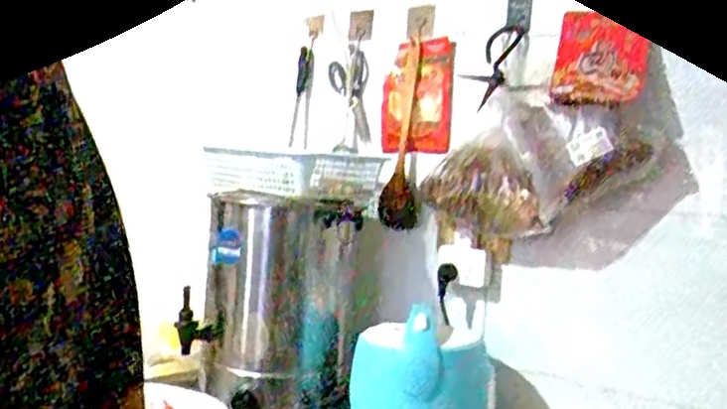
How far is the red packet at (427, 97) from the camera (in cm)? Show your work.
Opposite edges: (429, 38), (423, 153)
True size: about 21.8 cm
Size in pixels = sqrt((429 - 423)^2 + (153 - 38)^2) = 115 px
Focal length: about 730 px
Depth = focal length * true size / size in pixels = 730 * 21.8 / 115 = 138.4 cm
